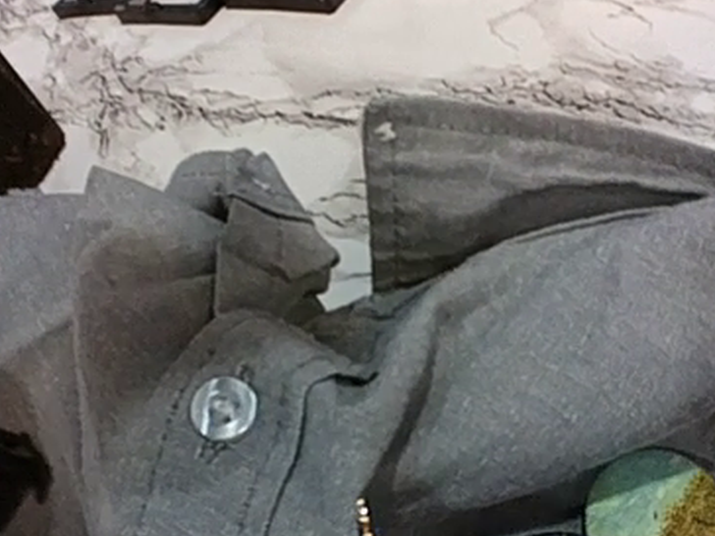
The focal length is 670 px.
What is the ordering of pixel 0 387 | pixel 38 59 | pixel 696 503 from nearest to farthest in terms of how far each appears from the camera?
pixel 696 503 → pixel 0 387 → pixel 38 59

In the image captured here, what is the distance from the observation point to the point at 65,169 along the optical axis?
294 mm

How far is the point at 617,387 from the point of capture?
11.8cm

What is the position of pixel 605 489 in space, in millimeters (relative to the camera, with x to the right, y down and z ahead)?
(52, 46, 129)

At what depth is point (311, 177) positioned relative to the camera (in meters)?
0.247

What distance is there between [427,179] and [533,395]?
2.16 inches

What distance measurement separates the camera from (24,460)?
0.228ft

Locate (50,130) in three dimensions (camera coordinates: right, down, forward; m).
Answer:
(-0.064, -0.029, 0.128)

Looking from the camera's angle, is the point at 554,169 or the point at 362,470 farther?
the point at 554,169

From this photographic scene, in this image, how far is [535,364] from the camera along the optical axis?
0.123m

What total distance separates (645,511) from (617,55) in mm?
189

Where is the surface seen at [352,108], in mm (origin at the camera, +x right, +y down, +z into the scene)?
(-2, -64, 264)

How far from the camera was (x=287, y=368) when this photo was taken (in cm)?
11.4

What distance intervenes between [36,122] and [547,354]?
112 mm

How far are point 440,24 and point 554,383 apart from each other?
208 mm

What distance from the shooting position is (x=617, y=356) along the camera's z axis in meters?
0.120

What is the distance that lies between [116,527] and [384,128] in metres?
0.103

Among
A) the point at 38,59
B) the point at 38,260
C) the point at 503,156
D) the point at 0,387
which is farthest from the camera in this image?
the point at 38,59

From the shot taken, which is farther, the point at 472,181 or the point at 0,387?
the point at 0,387

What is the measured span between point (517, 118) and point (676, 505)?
0.093 m

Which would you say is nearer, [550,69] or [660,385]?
[660,385]

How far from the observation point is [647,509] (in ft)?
0.413

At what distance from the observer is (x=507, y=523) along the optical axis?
136 mm
